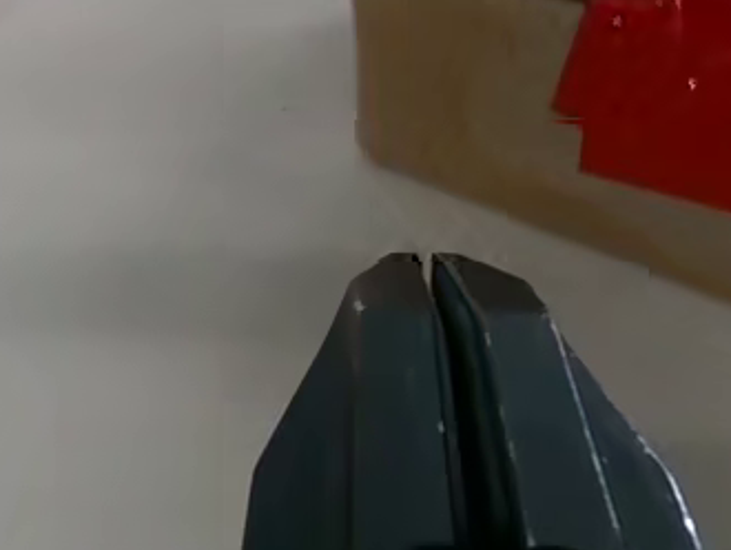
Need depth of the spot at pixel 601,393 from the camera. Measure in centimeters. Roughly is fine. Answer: Roughly 7 centimeters.
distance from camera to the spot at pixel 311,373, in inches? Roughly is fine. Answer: The spot at pixel 311,373 sits about 3 inches away.
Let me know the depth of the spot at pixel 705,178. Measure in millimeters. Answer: Roughly 147 millimeters from the viewpoint.
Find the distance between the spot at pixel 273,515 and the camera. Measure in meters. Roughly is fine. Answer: The spot at pixel 273,515 sits about 0.06 meters away.
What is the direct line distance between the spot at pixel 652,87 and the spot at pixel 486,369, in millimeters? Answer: approx 90 millimeters
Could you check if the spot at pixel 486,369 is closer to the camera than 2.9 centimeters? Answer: no
